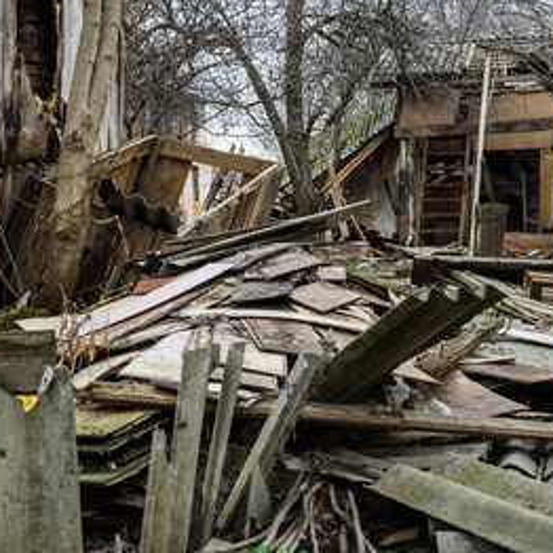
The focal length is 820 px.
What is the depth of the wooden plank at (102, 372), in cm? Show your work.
Edges: (74, 389), (138, 351)
Actual size ~ 40.8 cm
Size in pixels = sqrt((138 - 74)**2 + (389 - 351)**2) = 74 px
Depth = focal length * actual size / size in pixels = 820 * 40.8 / 74 = 452.1 cm
